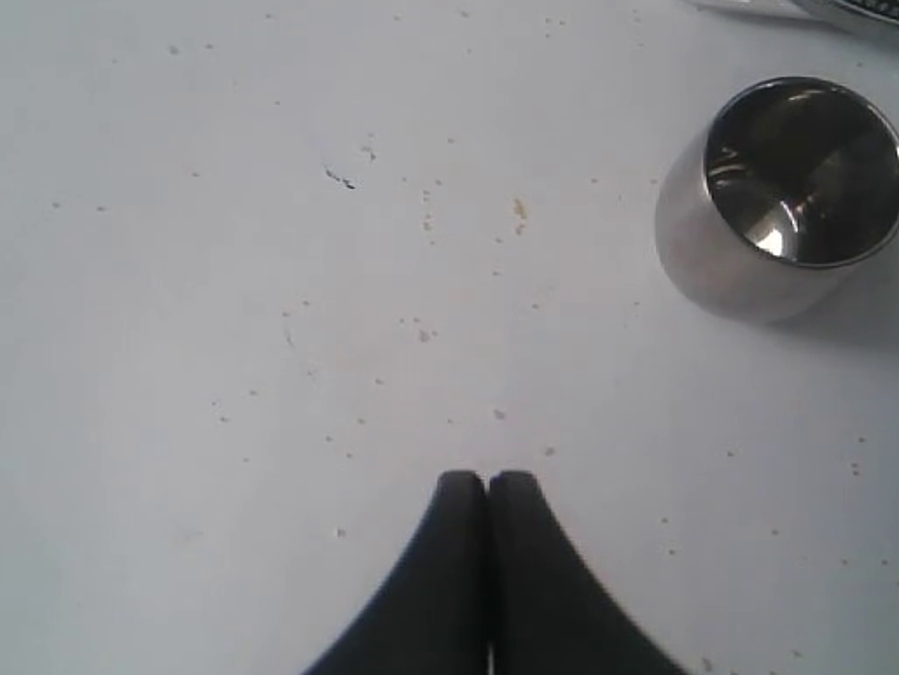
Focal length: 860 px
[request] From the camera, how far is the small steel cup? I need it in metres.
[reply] 0.331 m
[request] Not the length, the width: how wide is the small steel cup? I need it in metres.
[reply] 0.088 m
